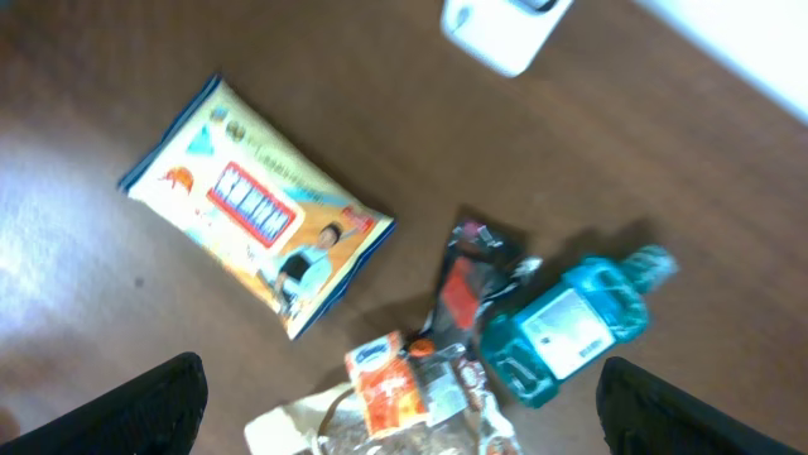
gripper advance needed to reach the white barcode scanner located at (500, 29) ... 31.2 centimetres
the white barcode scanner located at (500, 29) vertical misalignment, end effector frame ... 7.9 centimetres up
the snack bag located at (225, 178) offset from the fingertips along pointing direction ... 28.4 centimetres
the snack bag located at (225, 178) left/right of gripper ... left
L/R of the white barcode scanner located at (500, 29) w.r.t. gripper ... right
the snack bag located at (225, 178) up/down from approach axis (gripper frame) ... 4.4 centimetres down
